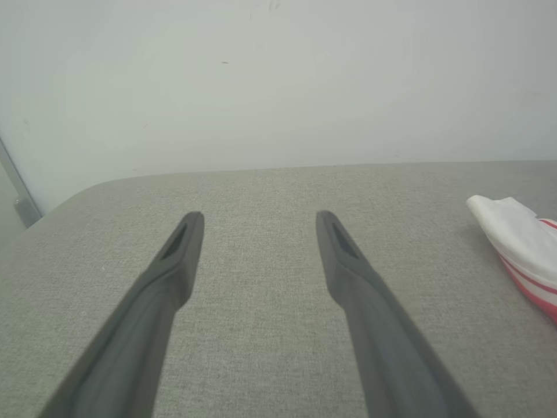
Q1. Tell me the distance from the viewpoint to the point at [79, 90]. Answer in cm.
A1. 60.4 cm

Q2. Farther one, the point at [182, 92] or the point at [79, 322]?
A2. the point at [182, 92]

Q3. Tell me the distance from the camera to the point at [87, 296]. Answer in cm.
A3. 25.8 cm

